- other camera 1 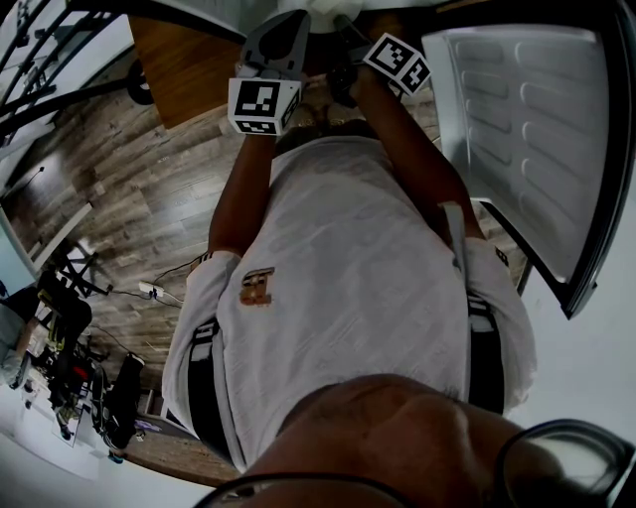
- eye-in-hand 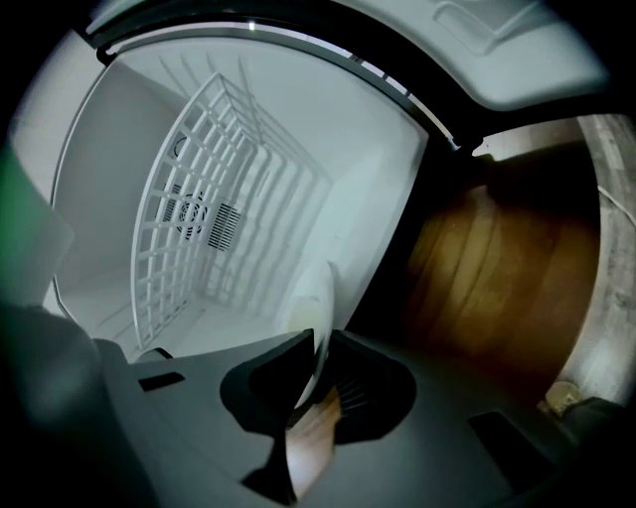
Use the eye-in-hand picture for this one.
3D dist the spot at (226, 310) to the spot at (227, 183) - 264 millimetres.
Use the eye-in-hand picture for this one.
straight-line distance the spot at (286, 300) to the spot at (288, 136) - 307 millimetres.
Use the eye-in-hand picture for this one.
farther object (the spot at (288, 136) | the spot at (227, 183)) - The spot at (227, 183).
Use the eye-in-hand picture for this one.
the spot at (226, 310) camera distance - 287 millimetres.
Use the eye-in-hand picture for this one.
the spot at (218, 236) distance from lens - 264 millimetres.
